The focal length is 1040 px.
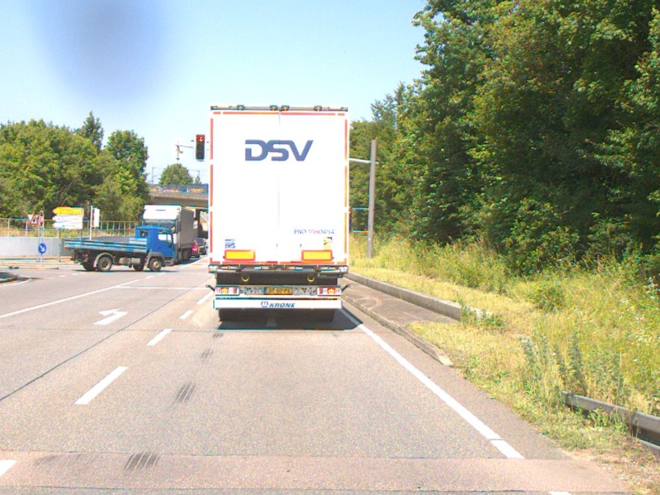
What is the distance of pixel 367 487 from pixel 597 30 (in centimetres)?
1575

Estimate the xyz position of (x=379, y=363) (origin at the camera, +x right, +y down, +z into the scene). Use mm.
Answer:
(647, 1447, 13742)

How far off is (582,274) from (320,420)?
40.4 feet

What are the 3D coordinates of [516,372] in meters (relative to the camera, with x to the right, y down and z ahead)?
(2.10, 1.34, 11.84)

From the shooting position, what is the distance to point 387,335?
58.4ft

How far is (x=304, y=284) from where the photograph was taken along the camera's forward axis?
20.8 meters

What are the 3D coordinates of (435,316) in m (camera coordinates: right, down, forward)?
(2.17, 1.35, 21.55)

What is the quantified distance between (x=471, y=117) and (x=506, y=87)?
9572 millimetres

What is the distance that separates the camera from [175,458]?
24.2ft

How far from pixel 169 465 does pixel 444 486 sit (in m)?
1.90

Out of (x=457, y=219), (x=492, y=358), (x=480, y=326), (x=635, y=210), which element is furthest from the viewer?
(x=457, y=219)

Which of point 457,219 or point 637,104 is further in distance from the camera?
point 457,219

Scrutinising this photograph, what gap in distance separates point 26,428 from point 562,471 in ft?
13.8

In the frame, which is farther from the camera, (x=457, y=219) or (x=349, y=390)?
(x=457, y=219)

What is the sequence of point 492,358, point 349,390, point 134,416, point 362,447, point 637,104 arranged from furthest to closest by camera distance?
point 637,104, point 492,358, point 349,390, point 134,416, point 362,447

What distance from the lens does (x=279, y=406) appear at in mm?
9947

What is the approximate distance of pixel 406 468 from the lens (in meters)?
7.27

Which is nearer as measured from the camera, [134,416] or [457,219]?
[134,416]

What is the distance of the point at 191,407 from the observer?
9738mm

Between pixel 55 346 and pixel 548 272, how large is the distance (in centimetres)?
1290

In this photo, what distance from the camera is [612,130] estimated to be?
24318 millimetres

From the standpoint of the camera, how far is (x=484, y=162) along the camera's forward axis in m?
35.7

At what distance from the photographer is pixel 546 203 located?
2423 cm
